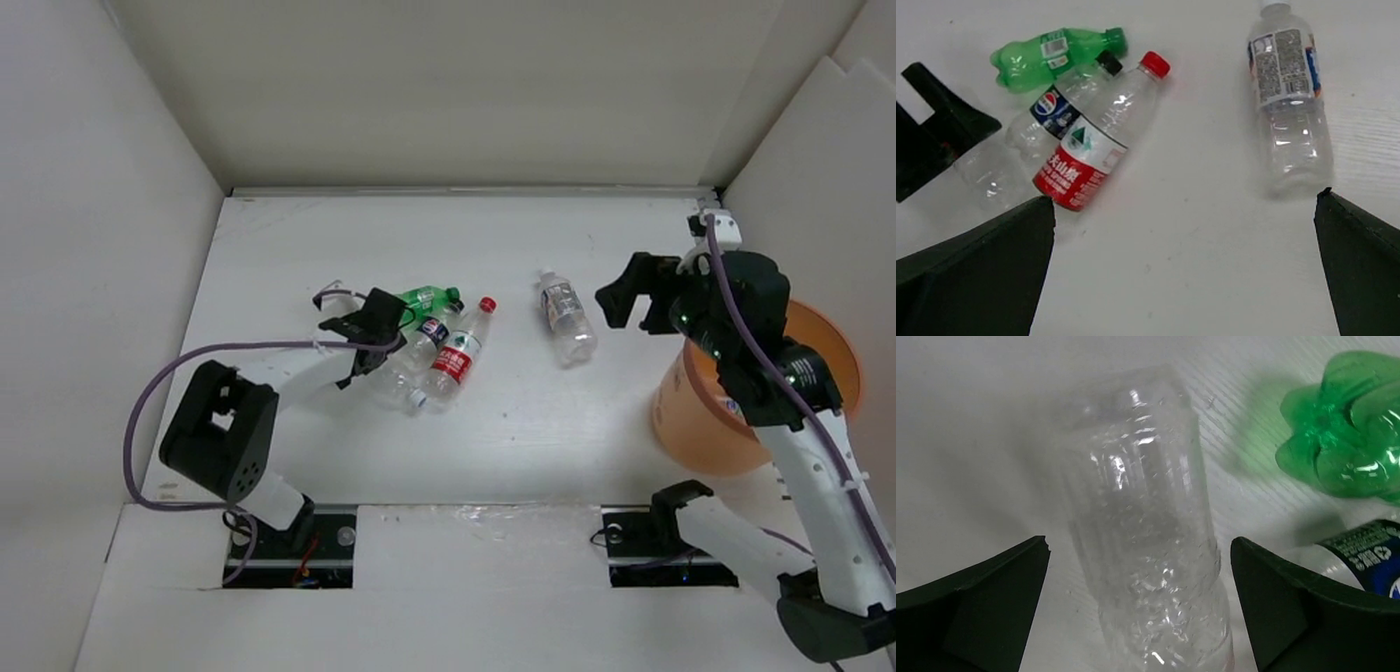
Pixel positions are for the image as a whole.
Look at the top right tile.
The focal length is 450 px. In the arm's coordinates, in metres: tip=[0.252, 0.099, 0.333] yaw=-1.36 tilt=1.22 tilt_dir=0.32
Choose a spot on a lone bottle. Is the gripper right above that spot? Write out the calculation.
Lone bottle: pixel (1286, 97)
Where the gripper would land: (1295, 262)
Gap right in the image ≈ 0.013 m
Gap up in the image ≈ 0.140 m
Image right, in the arm's axes = (cos(yaw), sin(yaw)) = (cos(-1.36), sin(-1.36)) = (0.209, -0.978)
Image up, in the arm's axes = (-sin(yaw), cos(yaw)) = (0.978, 0.209)
Move = gap right × image right + gap up × image up = 0.013 × (0.209, -0.978) + 0.140 × (0.978, 0.209) = (0.140, 0.017) m
Goal = tip + move = (0.252, 0.099) + (0.140, 0.017) = (0.392, 0.116) m
Distance to move = √(0.140² + 0.017²) = 0.141 m
Lined up (within 0.02 m)? 0.141 ≥ 0.02, so no
